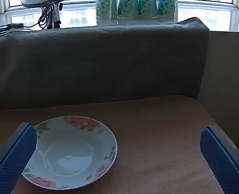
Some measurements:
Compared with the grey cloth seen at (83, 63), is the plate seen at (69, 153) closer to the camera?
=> yes
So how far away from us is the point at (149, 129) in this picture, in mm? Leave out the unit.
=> 402
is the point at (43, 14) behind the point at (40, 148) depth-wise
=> yes
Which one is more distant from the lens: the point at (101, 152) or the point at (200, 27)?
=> point at (200, 27)
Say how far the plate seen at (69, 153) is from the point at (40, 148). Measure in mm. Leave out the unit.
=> 56
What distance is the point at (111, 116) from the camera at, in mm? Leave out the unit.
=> 434
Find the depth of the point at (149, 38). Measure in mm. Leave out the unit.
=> 401
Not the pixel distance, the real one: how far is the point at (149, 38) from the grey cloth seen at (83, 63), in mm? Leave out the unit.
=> 146
